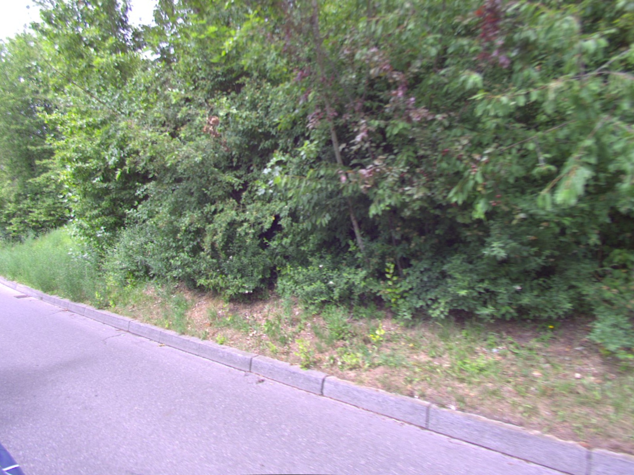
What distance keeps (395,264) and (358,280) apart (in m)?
0.47

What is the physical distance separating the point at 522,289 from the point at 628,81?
75.1 inches

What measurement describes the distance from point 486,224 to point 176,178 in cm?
528

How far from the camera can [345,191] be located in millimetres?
4453

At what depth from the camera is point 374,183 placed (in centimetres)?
401

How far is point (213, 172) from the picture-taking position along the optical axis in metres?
5.41

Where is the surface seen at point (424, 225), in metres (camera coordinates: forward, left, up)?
(4.59, -1.21, 0.13)

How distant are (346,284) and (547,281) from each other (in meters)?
1.99

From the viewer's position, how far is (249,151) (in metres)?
5.63

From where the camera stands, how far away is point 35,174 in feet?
71.7

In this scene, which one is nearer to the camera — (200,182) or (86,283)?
(200,182)

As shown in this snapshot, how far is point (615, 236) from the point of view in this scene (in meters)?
3.88

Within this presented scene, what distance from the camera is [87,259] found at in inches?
362

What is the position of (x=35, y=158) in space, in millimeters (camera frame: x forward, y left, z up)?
(22254, 16584, 4511)

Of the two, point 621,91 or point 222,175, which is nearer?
point 621,91

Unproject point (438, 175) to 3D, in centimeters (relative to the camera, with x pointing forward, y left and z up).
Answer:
(396, -119, 59)

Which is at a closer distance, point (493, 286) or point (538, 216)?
point (538, 216)

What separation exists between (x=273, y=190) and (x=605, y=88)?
12.3 feet

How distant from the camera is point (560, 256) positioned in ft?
11.3

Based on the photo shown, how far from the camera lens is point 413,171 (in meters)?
3.70

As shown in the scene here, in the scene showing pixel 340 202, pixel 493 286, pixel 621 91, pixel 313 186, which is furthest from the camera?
pixel 340 202

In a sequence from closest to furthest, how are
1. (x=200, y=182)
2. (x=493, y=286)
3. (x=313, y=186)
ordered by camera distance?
(x=493, y=286) → (x=313, y=186) → (x=200, y=182)

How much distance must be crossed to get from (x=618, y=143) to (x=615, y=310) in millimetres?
1322
